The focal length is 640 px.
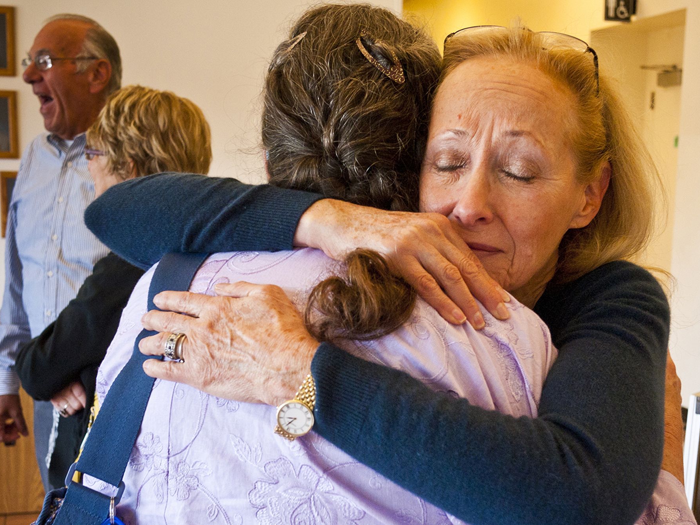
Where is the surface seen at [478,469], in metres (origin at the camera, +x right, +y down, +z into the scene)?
(0.14, 0.23, 0.72)

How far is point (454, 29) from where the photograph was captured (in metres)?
5.79

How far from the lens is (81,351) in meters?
1.91

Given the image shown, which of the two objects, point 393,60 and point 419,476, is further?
point 393,60

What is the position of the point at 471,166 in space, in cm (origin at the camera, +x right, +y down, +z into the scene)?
(20, -16, 108)

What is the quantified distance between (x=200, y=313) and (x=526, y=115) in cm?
62

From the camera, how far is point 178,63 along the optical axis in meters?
4.27

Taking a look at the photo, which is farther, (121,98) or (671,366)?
(121,98)

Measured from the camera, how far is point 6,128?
4.27m

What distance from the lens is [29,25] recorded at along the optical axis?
4227mm

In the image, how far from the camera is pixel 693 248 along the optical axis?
4104mm

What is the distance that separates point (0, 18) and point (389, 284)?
439 centimetres

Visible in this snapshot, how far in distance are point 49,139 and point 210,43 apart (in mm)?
1654

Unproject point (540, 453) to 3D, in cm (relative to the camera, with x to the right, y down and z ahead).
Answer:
(22, 22, 74)

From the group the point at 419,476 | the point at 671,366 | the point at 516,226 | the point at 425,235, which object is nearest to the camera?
the point at 419,476

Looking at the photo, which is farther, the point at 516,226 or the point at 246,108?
the point at 246,108

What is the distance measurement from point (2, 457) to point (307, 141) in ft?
12.5

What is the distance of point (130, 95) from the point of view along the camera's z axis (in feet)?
7.32

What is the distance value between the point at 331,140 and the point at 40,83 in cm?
257

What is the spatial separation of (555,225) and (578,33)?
4612 mm

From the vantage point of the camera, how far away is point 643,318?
3.30 feet

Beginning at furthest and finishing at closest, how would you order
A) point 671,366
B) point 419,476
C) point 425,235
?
1. point 671,366
2. point 425,235
3. point 419,476

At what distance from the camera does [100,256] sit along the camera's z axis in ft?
8.61
